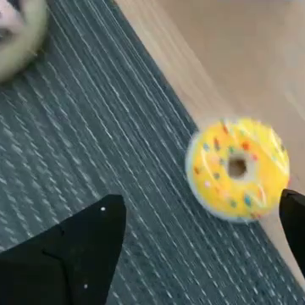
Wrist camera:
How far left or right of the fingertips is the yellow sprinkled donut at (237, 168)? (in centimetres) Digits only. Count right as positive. +1.6
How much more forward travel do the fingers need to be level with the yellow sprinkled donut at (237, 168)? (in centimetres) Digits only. 1.8
